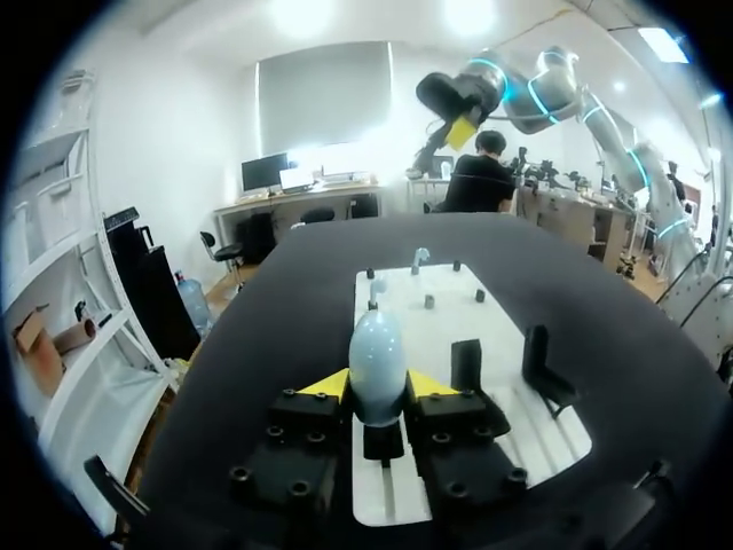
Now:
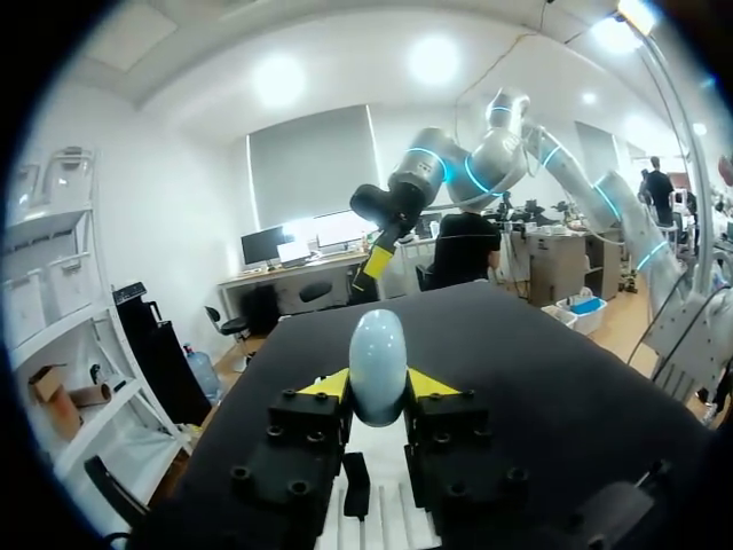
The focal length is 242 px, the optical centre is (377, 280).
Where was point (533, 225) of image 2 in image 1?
[545, 184]
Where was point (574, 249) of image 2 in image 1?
[583, 217]
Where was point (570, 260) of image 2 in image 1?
[578, 227]
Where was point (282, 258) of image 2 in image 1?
[283, 185]
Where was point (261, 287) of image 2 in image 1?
[259, 214]
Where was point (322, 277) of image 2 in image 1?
[324, 204]
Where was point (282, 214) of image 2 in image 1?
[288, 141]
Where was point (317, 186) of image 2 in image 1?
[328, 115]
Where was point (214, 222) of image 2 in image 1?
[215, 147]
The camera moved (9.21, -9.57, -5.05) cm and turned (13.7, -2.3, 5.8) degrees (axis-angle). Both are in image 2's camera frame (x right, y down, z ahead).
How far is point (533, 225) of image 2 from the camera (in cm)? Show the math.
Match in image 1: (545, 184)
Lens distortion: too large to triangulate
Depth ≈ 171.1 cm
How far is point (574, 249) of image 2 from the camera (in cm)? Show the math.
Match in image 1: (583, 217)
Lens distortion: too large to triangulate
Depth ≈ 133.8 cm
